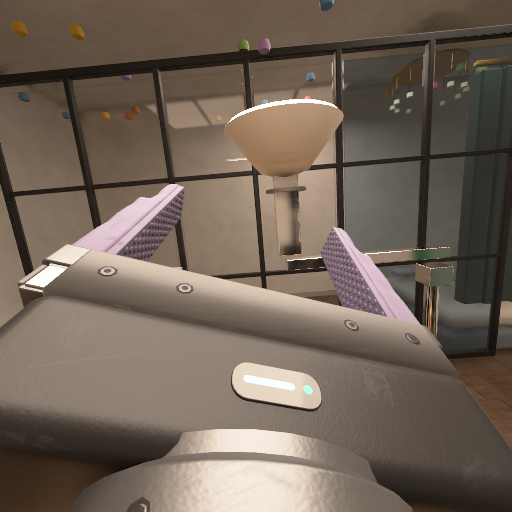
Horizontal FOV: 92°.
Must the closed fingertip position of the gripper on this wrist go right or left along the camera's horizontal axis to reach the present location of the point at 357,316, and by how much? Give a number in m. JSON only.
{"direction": "right", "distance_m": 0.032}

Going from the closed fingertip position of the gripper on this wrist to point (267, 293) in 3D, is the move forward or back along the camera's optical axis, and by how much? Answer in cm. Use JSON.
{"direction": "back", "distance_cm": 10.7}

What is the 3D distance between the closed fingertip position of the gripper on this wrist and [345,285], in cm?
7.8

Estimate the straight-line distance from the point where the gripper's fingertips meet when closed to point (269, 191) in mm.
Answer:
431

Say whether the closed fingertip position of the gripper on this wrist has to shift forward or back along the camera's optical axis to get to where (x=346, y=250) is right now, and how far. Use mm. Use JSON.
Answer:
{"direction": "back", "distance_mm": 30}

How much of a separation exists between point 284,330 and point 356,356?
20 millimetres

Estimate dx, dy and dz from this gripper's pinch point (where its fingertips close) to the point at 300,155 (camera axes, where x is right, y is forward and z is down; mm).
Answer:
(96, 352, -193)

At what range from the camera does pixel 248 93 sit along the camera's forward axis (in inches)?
73.21

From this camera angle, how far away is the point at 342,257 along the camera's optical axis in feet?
0.51

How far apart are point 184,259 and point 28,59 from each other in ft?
8.82

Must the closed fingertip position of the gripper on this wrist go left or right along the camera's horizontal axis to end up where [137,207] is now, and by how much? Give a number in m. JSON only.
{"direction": "left", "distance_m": 0.061}

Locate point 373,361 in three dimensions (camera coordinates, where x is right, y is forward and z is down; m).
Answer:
(0.031, 0.064, 0.028)

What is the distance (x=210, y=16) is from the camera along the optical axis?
85.10 inches

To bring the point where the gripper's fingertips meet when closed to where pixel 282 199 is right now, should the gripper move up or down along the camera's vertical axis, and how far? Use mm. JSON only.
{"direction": "up", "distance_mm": 114}

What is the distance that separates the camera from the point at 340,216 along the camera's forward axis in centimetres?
203.0

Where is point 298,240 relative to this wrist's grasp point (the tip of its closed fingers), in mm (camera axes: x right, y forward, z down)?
(108, 443, -14)

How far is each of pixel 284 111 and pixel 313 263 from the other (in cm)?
35.3

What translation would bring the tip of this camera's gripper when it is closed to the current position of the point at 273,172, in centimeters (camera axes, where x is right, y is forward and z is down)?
(4.0, 39.4, -17.1)

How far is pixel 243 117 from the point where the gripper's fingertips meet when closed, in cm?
39.8

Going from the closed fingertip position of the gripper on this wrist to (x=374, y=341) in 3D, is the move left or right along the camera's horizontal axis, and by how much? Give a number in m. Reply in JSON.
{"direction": "right", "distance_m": 0.033}
